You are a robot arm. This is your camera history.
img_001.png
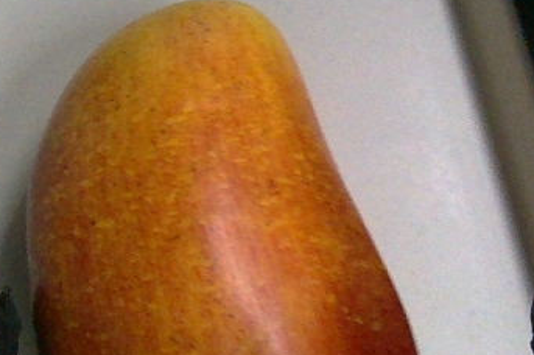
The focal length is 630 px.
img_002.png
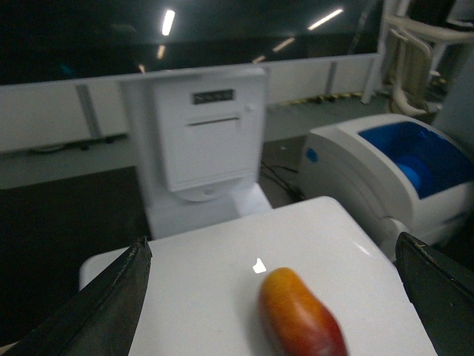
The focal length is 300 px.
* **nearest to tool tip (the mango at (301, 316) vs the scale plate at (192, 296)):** mango
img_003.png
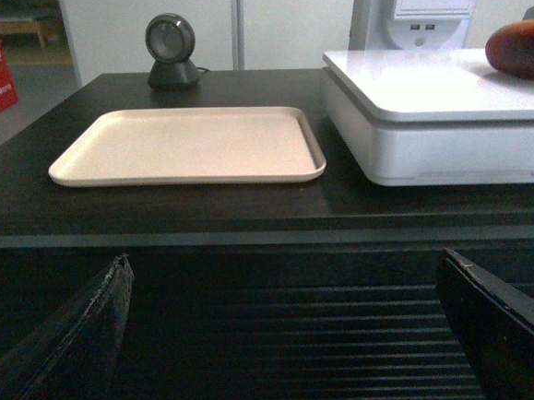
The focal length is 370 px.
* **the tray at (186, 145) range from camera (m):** 0.48
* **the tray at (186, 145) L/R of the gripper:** left
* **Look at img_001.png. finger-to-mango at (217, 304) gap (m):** 0.02
